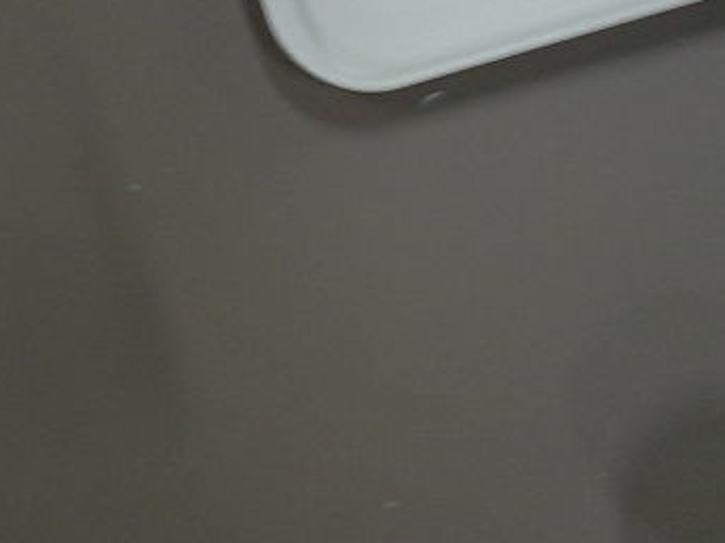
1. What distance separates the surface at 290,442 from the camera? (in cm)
31.7
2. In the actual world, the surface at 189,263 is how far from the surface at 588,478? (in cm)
14.5
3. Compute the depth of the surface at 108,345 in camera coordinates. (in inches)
12.5
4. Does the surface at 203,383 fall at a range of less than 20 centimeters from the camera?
No.
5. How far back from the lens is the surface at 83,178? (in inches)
12.7
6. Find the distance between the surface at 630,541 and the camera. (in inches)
12.5
